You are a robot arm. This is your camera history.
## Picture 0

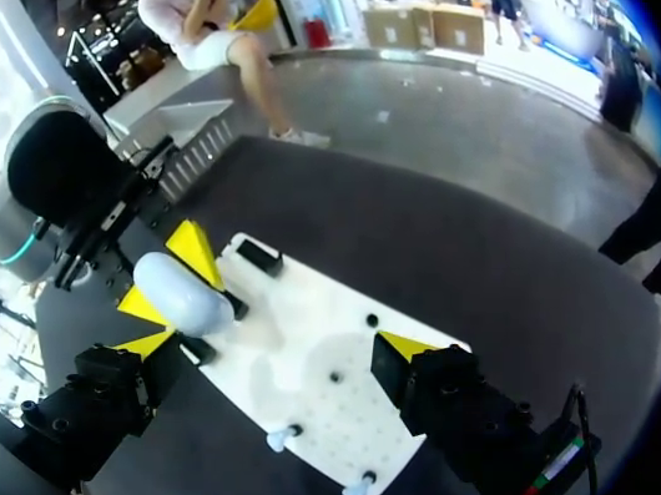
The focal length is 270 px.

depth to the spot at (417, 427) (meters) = 0.07
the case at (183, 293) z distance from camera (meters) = 0.10
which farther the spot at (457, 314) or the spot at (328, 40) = spot at (328, 40)
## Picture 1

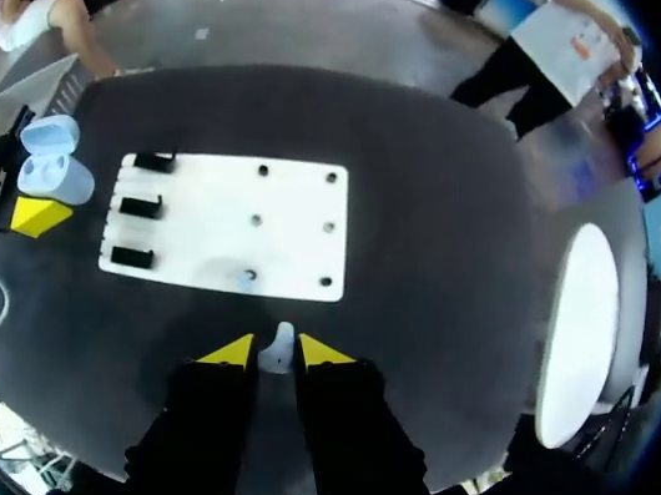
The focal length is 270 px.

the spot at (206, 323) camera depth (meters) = 0.25
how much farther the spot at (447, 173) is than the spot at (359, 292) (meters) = 0.05
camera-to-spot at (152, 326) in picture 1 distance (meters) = 0.24
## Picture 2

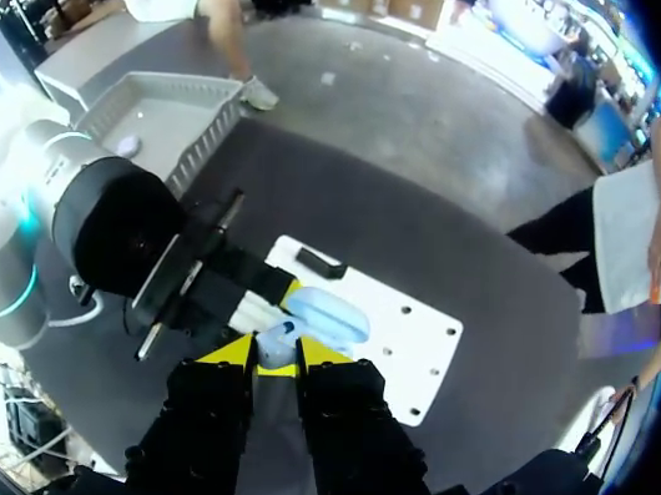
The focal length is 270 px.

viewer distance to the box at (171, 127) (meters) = 0.40
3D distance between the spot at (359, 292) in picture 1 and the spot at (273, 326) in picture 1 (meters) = 0.10
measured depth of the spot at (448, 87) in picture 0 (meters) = 1.69
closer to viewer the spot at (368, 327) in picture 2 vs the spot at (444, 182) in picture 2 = spot at (368, 327) in picture 2
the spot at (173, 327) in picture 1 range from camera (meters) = 0.24
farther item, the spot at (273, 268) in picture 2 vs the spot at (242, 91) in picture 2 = spot at (242, 91) in picture 2
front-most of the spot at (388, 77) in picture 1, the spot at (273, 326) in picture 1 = spot at (273, 326) in picture 1
